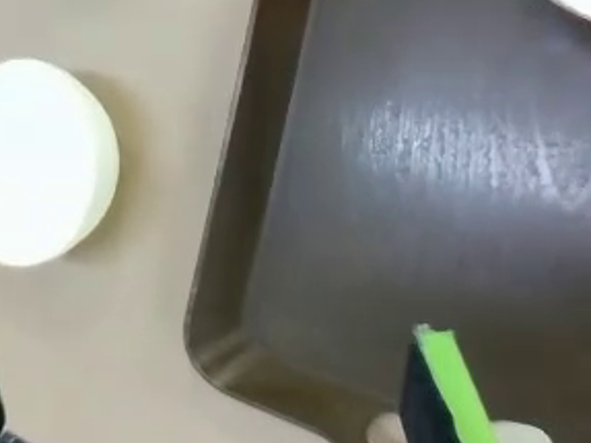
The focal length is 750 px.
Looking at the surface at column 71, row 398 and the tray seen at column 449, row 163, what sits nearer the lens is the tray seen at column 449, row 163.
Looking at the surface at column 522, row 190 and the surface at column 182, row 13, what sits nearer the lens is the surface at column 522, row 190.
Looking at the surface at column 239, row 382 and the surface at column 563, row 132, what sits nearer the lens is the surface at column 563, row 132.
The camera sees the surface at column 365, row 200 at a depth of 0.356 m.
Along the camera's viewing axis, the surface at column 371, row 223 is 0.356 m out.
